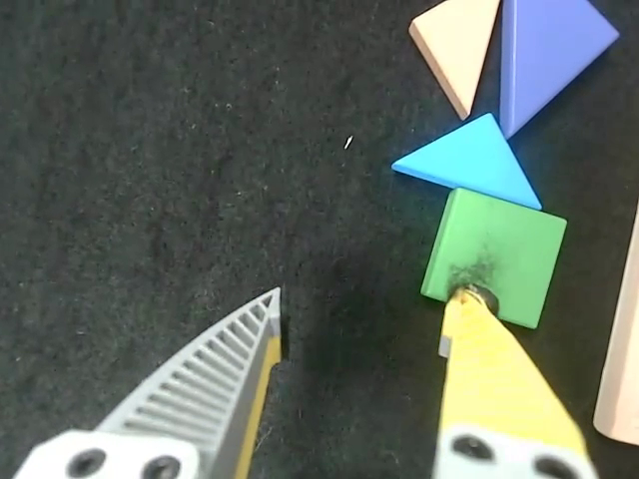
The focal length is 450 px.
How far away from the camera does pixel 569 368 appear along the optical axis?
14.3 centimetres

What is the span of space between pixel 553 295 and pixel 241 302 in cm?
9.8

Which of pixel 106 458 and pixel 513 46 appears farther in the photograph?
pixel 513 46

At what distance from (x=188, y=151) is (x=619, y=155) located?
0.446 ft

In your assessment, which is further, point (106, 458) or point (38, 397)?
point (38, 397)

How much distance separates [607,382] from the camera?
0.458 ft

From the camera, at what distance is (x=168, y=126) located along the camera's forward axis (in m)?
0.146

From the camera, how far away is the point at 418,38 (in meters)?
0.141

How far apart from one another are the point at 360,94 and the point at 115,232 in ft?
0.295

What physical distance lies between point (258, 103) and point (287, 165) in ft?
0.072

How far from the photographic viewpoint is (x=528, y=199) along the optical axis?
0.135 m

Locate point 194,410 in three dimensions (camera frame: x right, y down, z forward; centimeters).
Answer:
(-2.1, 3.3, 8.5)

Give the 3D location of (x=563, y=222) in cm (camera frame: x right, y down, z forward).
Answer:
(7.5, -0.3, 13.4)

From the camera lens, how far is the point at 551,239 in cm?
13.4

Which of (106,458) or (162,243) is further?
(162,243)

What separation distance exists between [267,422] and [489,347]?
0.249 ft

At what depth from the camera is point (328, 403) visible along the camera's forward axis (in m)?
0.143

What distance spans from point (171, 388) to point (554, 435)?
0.230 ft

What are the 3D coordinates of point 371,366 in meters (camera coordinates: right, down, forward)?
(0.020, 0.042, 0.143)

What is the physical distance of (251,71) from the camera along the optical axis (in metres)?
0.146

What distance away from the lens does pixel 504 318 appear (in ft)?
0.441
